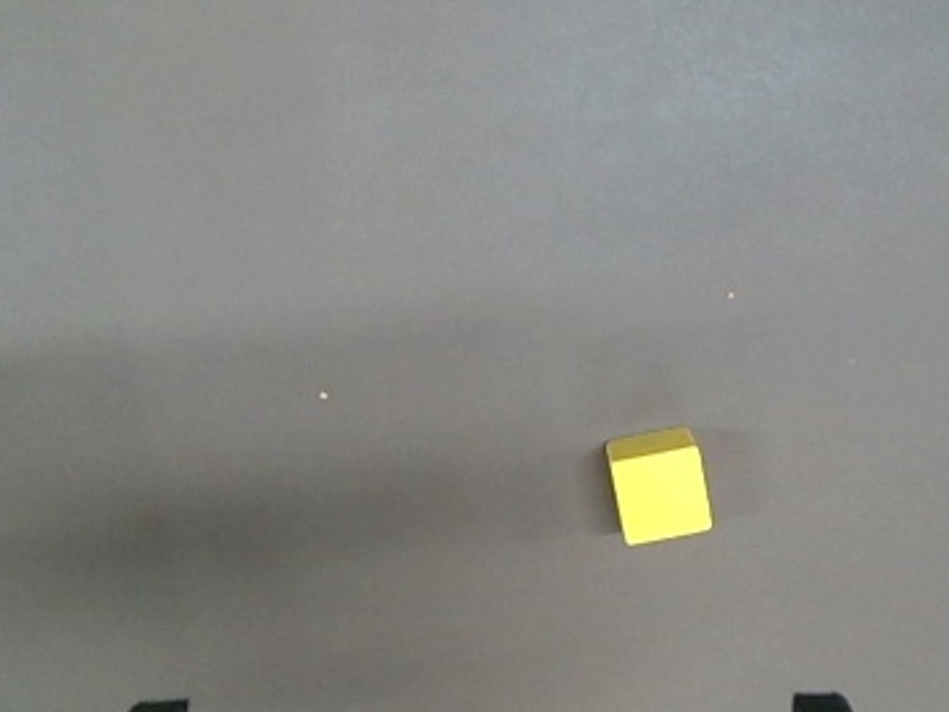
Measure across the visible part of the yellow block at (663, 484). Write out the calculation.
Physical size ~ 5.2 cm
Opposite edges: (612, 495), (705, 476)
Size in pixels = sqrt((705 - 612)**2 + (495 - 476)**2) = 95 px
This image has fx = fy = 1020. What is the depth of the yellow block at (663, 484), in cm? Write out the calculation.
Depth = focal length * physical size / size in pixels = 1020 * 5.2 / 95 = 55.8 cm
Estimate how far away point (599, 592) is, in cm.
63.0
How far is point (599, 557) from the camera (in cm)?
62.6
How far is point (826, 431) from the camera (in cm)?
61.1
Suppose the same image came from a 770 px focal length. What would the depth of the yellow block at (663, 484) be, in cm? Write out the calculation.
Depth = focal length * physical size / size in pixels = 770 * 5.2 / 95 = 42.1 cm
